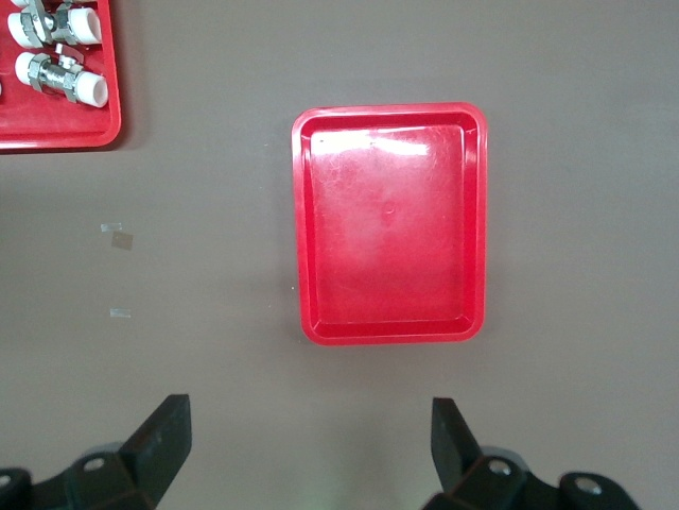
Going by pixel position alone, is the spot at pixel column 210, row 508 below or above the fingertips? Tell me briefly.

In the image, the spot at pixel column 210, row 508 is below the fingertips.

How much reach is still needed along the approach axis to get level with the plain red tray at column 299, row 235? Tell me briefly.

The plain red tray at column 299, row 235 is 418 millimeters ahead.

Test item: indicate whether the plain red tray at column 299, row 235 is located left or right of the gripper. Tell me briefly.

For the plain red tray at column 299, row 235, it's left.

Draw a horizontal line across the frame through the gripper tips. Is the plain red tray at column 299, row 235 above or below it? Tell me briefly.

The plain red tray at column 299, row 235 appears above the gripper tips in the frame.

